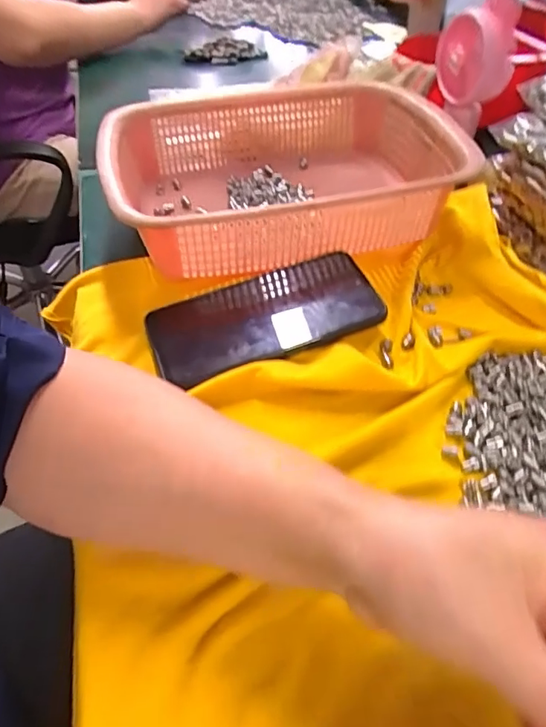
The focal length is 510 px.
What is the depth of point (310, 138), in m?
0.416
